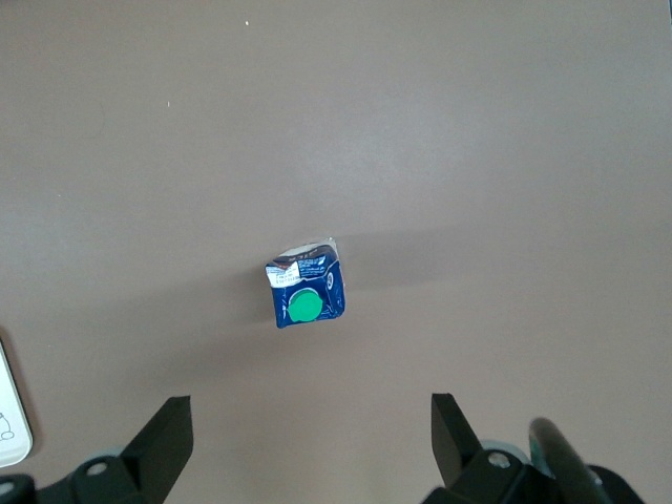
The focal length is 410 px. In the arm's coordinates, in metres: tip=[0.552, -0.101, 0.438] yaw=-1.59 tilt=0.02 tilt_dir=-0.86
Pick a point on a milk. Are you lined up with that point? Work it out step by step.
Milk: at (306, 295)
Where the gripper would land: (321, 288)
Gap right in the picture ≈ -0.015 m
Gap up in the picture ≈ -0.005 m
Picture right, in the arm's axes = (cos(yaw), sin(yaw)) = (cos(-1.59), sin(-1.59)) = (-0.019, -1.000)
Picture up, in the arm's axes = (-sin(yaw), cos(yaw)) = (1.000, -0.019)
Move = gap right × picture right + gap up × picture up = -0.015 × (-0.019, -1.000) + (-0.005) × (1.000, -0.019) = (-0.005, 0.015) m
New position = tip + move = (0.552, -0.101) + (-0.005, 0.015) = (0.547, -0.086) m
Length of the move = √((-0.005)² + 0.015²) = 0.016 m
Lined up (within 0.02 m)? 0.016 < 0.02, so yes
